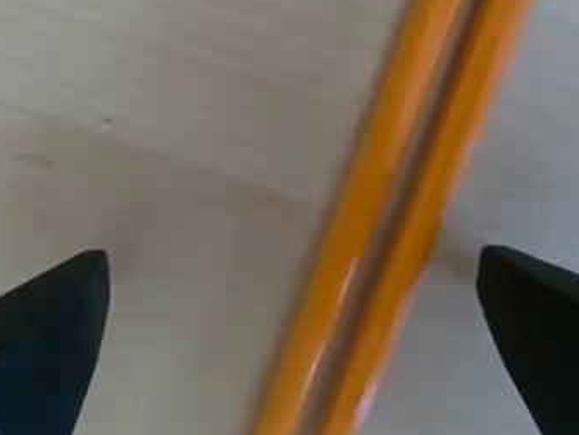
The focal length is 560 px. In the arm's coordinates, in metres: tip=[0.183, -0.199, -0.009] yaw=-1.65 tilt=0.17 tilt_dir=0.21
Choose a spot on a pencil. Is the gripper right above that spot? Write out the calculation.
Pencil: at (417, 199)
Spot straight below the gripper: (301, 262)
Gap right in the image ≈ 0.023 m
Gap up in the image ≈ 0.014 m
Image right, in the arm's axes = (cos(yaw), sin(yaw)) = (cos(-1.65), sin(-1.65)) = (-0.079, -0.997)
Image up, in the arm's axes = (-sin(yaw), cos(yaw)) = (0.997, -0.079)
Move = gap right × image right + gap up × image up = 0.023 × (-0.079, -0.997) + 0.014 × (0.997, -0.079) = (0.012, -0.024) m
New position = tip + move = (0.183, -0.199) + (0.012, -0.024) = (0.195, -0.223) m
Distance to move = √(0.012² + (-0.024)²) = 0.027 m
Lined up (within 0.02 m)? 0.027 ≥ 0.02, so no
